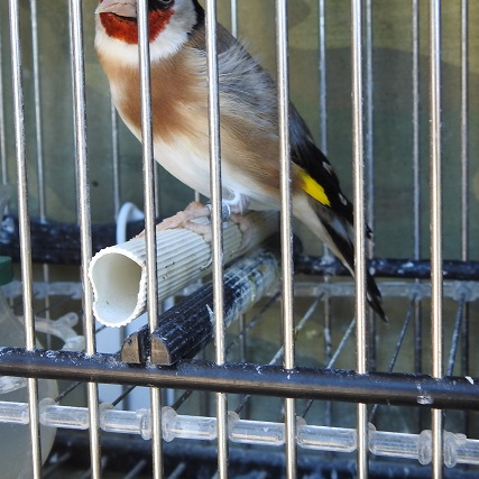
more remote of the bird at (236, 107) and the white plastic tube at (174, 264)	bird
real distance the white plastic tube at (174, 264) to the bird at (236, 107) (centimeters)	7
